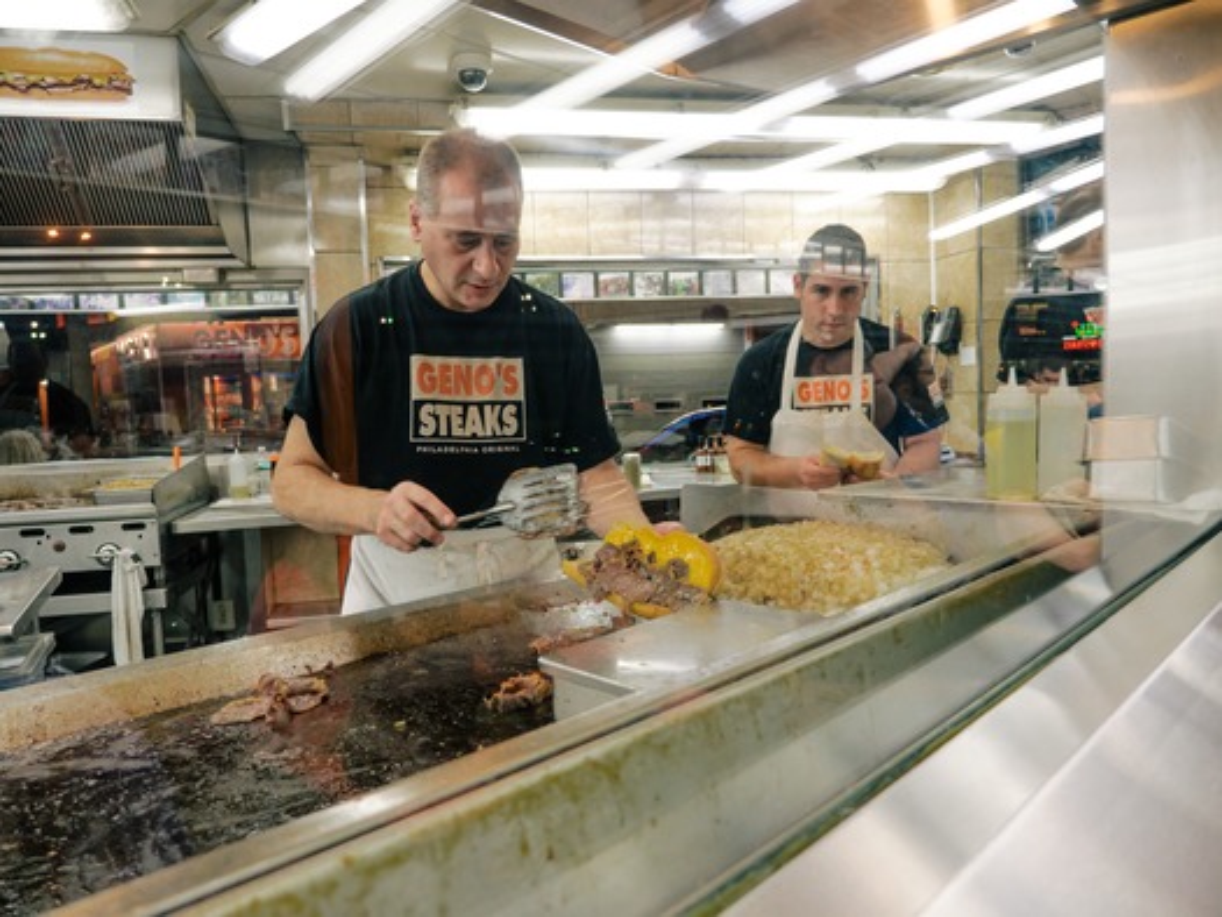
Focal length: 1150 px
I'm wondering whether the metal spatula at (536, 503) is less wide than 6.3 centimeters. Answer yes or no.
no

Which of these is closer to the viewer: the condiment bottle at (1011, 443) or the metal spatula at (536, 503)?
the metal spatula

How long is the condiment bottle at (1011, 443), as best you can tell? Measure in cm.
around 25.2 centimeters

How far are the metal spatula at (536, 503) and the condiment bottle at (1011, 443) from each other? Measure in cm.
around 96.5 centimeters

